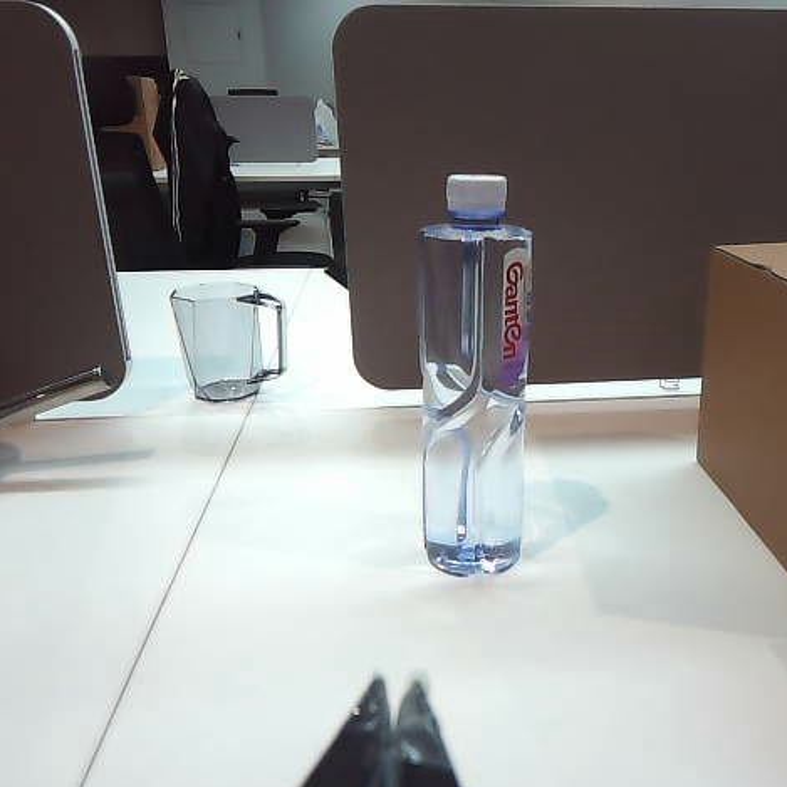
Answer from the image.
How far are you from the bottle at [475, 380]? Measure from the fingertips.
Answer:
roughly 0.33 m
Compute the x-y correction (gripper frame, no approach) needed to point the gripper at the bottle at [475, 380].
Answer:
right: 0.01 m; down: 0.11 m
